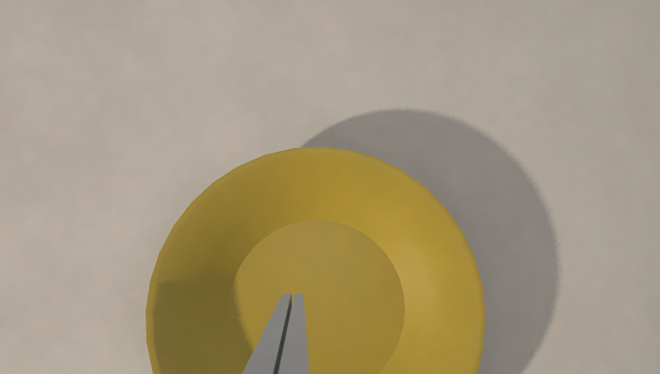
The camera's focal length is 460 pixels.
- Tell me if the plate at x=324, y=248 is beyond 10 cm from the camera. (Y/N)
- Y
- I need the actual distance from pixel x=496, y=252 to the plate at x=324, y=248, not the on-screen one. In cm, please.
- 8.7 cm
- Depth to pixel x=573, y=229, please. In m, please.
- 0.235 m
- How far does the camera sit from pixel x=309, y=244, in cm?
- 22.6 cm
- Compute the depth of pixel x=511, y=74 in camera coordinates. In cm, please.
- 24.2 cm
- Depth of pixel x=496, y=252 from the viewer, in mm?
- 233 mm
